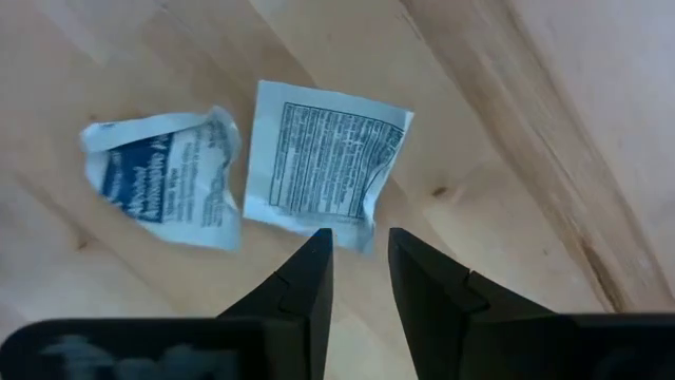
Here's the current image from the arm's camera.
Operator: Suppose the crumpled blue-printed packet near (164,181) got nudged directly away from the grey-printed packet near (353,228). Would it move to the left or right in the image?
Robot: Left
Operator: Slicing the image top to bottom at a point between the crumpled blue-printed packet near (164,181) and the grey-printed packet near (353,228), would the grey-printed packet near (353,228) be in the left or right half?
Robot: Right
